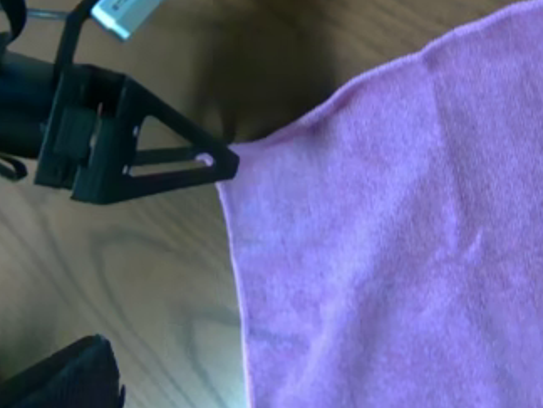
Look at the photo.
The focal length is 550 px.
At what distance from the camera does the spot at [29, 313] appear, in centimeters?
50.5

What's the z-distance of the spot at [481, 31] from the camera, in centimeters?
32.7

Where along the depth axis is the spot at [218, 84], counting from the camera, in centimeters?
43.5

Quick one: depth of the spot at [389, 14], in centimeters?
36.4

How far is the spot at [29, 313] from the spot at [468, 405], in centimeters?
37.3

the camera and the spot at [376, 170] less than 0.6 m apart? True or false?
true

